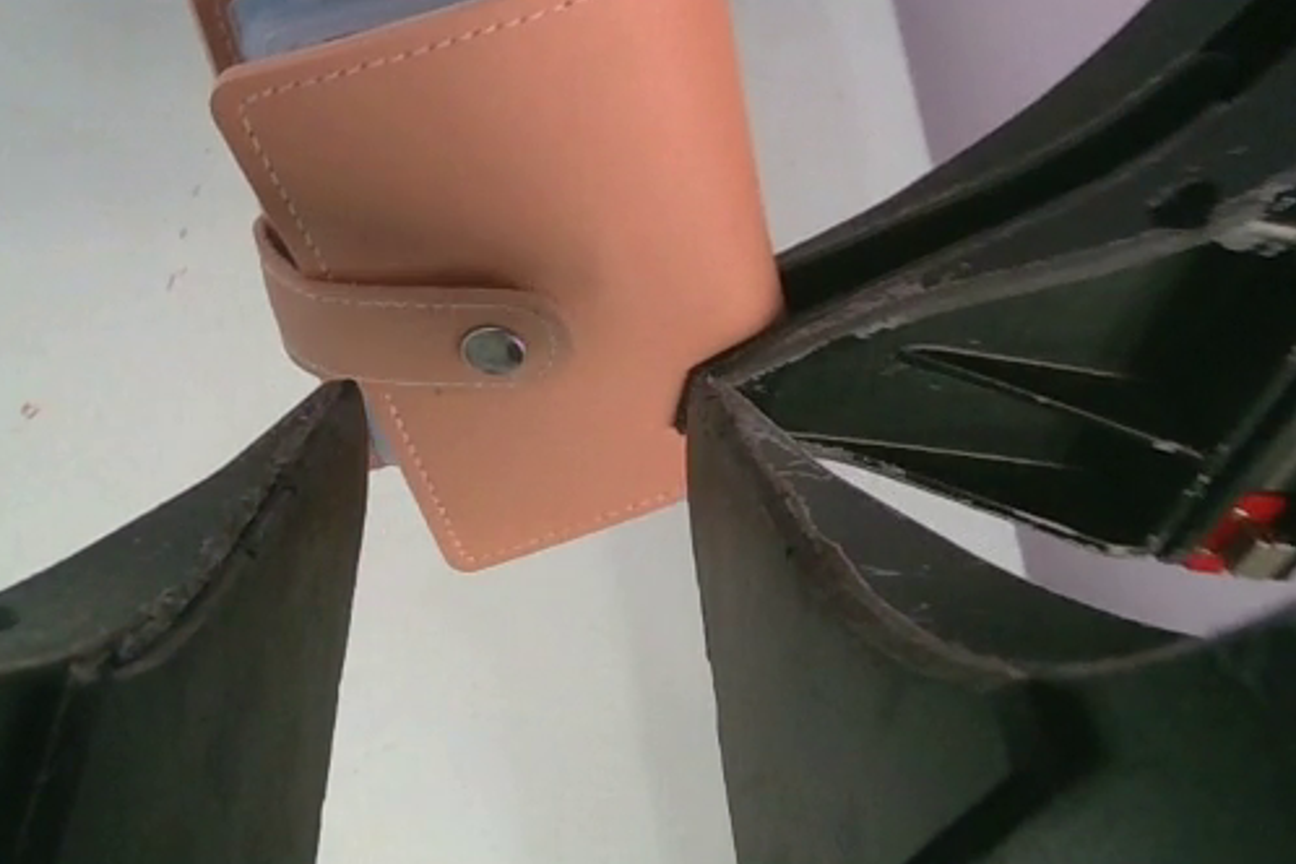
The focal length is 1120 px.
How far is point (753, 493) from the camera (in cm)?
10.4
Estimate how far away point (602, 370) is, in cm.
17.7
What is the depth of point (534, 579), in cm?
40.2
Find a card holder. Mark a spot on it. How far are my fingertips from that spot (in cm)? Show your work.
Where the fingertips would meet: pixel (525, 410), depth ~ 14.9 cm
Card holder: pixel (480, 97), depth ~ 14.5 cm
Forward = object depth - fingertip depth = 14.5 - 14.9 = -0.4 cm
Right of the fingertips ~ -0.6 cm
Down from the fingertips ~ -4.1 cm
Straight-line distance = sqrt(forward**2 + right**2 + down**2) = sqrt((-0.4)**2 + (-0.6)**2 + (-4.1)**2) = 4.2 cm
